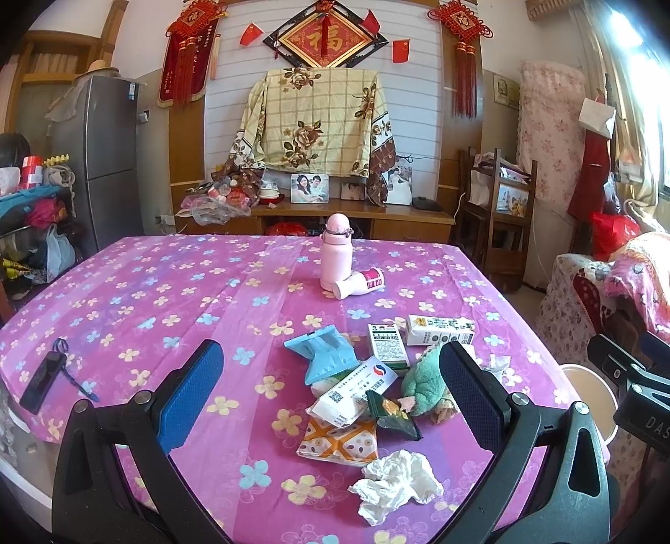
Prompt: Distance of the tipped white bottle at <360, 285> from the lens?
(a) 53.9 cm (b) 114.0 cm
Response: (a)

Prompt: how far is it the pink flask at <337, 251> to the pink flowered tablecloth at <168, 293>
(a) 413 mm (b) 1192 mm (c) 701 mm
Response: (a)

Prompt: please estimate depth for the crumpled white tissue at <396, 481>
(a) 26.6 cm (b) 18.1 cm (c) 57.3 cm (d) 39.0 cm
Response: (b)

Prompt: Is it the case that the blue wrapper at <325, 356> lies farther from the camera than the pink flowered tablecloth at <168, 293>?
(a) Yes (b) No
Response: (b)

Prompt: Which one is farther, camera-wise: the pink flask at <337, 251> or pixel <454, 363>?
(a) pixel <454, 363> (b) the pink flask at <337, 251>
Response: (b)

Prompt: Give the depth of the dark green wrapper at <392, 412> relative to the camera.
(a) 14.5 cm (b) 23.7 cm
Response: (b)

